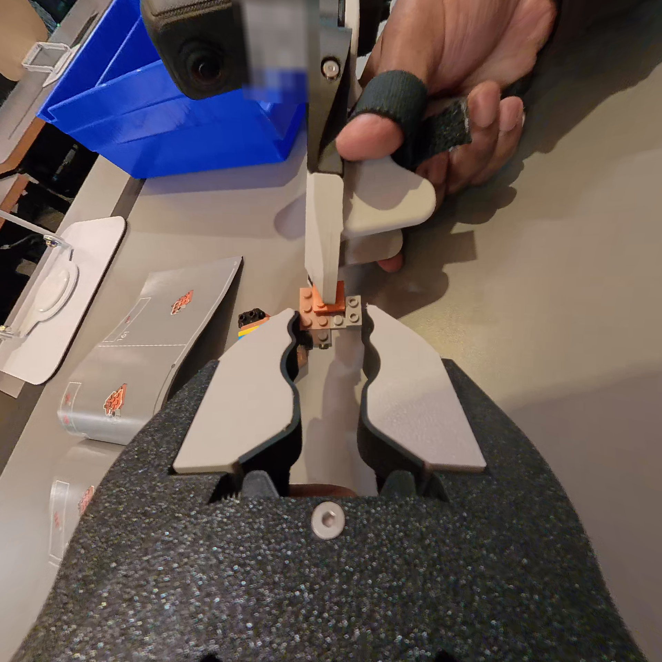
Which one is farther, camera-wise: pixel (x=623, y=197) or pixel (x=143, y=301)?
pixel (x=143, y=301)
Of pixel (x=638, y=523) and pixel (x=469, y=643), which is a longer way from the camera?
pixel (x=638, y=523)
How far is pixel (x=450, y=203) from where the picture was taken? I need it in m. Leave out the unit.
0.192
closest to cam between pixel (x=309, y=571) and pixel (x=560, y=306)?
pixel (x=309, y=571)
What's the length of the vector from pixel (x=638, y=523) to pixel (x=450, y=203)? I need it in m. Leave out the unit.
0.189
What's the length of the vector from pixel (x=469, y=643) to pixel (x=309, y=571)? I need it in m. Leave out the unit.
0.023
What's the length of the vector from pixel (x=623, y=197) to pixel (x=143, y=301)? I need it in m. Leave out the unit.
0.374
